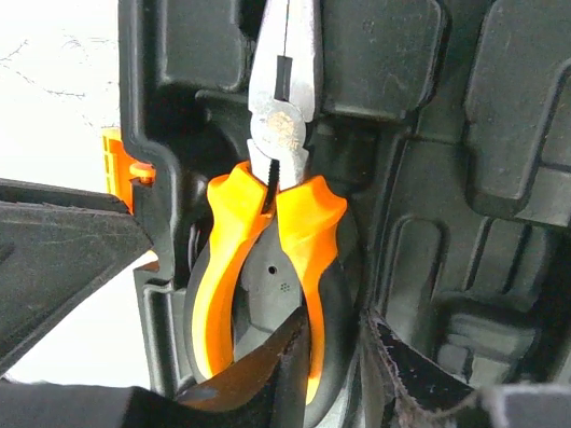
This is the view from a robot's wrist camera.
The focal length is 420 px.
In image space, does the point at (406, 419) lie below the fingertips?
yes
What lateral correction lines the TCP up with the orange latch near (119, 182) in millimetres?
left 82 mm
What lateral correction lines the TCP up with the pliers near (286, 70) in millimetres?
left 12 mm
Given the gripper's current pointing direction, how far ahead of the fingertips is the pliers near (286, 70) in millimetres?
25 mm
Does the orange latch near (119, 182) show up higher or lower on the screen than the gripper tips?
higher
